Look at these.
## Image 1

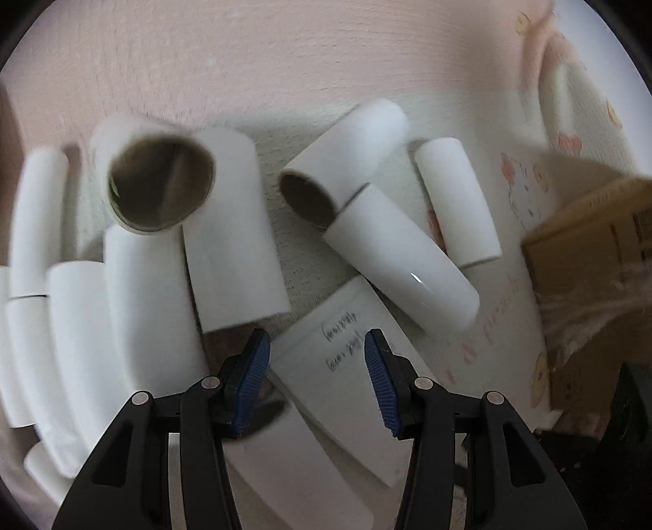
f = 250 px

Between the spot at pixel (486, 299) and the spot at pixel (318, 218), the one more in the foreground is the spot at pixel (318, 218).
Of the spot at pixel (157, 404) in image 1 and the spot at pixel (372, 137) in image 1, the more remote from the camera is the spot at pixel (372, 137) in image 1.
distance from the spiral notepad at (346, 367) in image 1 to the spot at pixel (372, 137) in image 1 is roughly 15cm
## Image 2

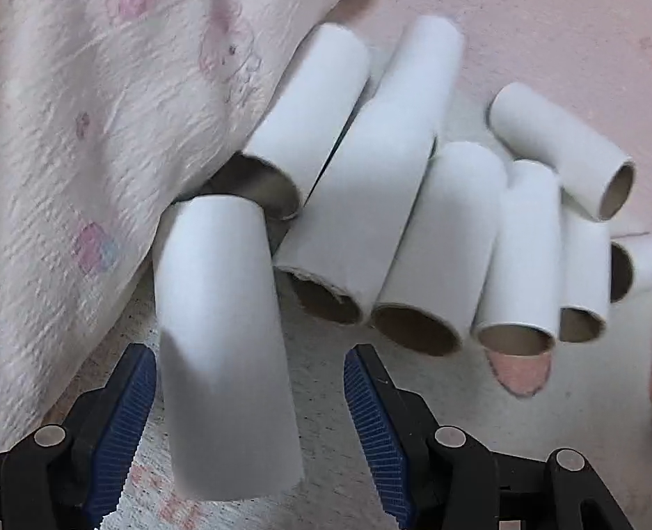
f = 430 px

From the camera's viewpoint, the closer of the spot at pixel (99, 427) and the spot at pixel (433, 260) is the spot at pixel (99, 427).
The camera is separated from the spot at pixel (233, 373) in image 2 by 12cm.
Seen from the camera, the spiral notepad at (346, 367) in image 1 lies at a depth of 15cm.
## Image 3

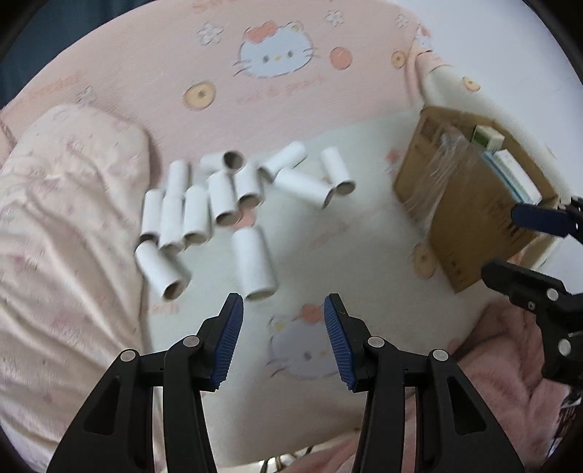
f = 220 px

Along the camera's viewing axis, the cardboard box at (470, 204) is 23cm out.
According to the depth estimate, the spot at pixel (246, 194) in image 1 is 12cm from the camera.
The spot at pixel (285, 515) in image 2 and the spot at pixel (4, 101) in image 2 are 17cm apart.
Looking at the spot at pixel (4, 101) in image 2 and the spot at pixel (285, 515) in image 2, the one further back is the spot at pixel (285, 515) in image 2.
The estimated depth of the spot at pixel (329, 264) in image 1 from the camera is 16cm.
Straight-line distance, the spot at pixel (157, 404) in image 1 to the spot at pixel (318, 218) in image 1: 13cm.
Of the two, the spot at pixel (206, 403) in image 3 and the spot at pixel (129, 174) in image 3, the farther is the spot at pixel (129, 174) in image 3.
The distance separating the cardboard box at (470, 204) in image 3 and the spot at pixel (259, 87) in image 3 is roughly 46cm.
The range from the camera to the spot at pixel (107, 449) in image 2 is 7cm.
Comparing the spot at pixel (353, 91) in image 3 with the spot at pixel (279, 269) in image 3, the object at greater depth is the spot at pixel (353, 91) in image 3.
